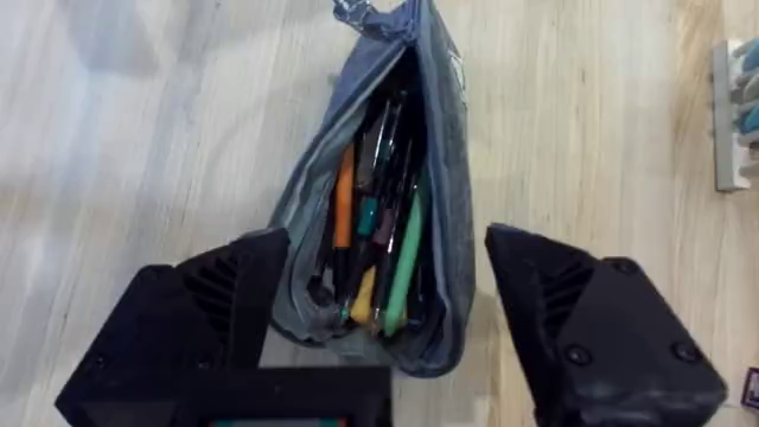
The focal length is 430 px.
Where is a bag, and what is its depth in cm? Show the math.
Pixel: (404, 52)
Edges: (286, 188), (469, 188)
Size in the image = 469 - 286 = 183 px
Actual size ≈ 9.4 cm
Distance = focal length × actual size / size in the image = 430 × 9.4 / 183 = 22.1 cm
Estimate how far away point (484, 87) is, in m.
0.331
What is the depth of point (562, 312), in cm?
12.7
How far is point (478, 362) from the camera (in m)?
0.296
